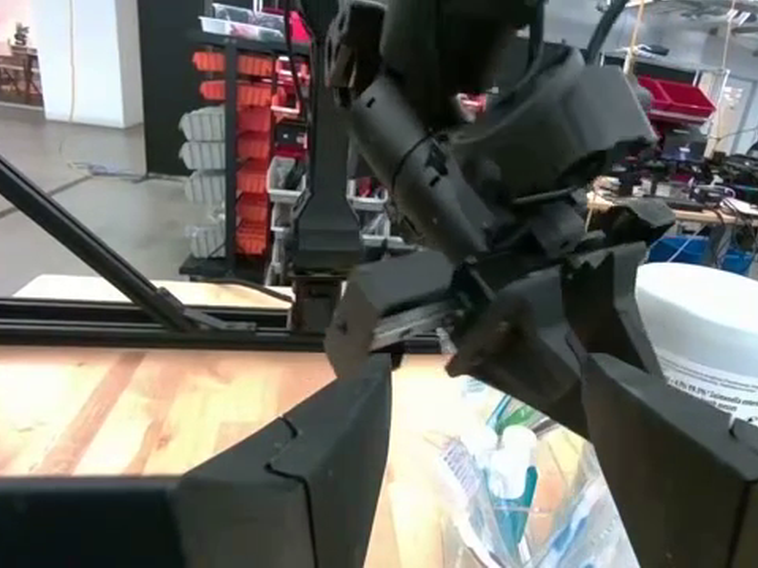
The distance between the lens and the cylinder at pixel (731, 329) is 26 cm.
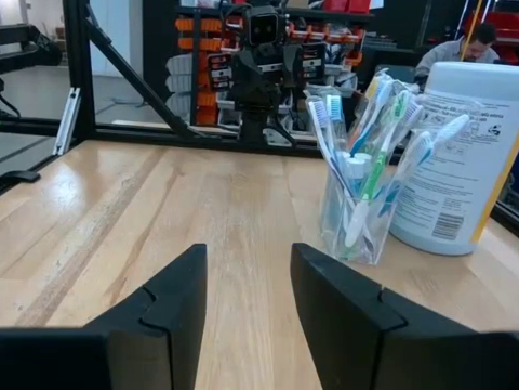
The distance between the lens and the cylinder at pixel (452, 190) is 38 cm.
